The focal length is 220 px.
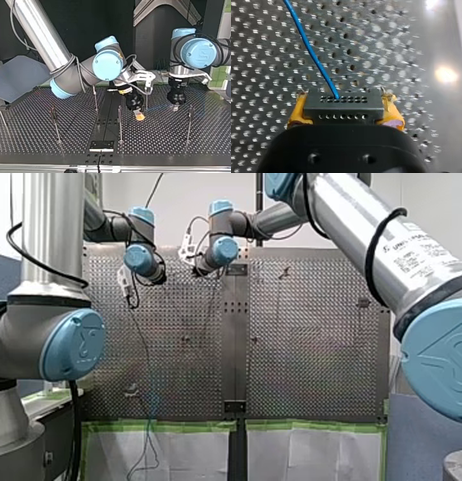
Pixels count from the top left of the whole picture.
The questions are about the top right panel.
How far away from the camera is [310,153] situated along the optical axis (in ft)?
0.239

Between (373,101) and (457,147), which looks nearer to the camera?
(373,101)

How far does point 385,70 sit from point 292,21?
0.134 meters

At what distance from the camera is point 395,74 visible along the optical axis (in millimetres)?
281

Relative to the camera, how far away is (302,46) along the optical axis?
28.3 cm

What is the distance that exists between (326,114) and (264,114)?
21.2 centimetres

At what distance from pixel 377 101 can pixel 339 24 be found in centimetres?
18.5

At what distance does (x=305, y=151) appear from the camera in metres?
0.074

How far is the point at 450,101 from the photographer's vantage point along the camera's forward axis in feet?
0.907

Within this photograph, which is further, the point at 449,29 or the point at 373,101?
the point at 449,29

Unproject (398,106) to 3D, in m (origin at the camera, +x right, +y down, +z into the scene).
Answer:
(0.069, 0.027, 0.285)

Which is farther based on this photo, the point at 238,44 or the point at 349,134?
the point at 238,44

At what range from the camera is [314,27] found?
0.280 metres

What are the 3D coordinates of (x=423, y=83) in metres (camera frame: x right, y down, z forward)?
(0.098, -0.004, 0.278)

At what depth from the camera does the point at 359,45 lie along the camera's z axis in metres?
0.280

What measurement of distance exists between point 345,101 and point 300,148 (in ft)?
0.148

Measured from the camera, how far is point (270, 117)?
296mm

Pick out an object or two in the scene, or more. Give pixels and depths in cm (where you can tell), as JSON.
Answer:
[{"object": "blue cable", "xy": [310, 54]}, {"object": "connector", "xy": [342, 106], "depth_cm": 11.1}]
